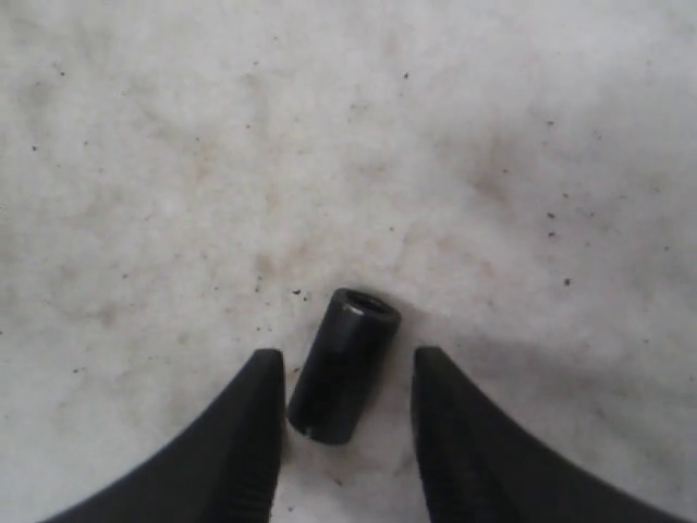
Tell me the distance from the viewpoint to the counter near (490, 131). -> The depth is 13.0 cm.
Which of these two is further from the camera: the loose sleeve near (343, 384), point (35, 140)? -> That's point (35, 140).
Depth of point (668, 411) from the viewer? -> Depth: 12.9 cm.
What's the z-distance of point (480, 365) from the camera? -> Looks like 13.5 cm.
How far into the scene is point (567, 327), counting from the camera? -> Roughly 13.1 cm.
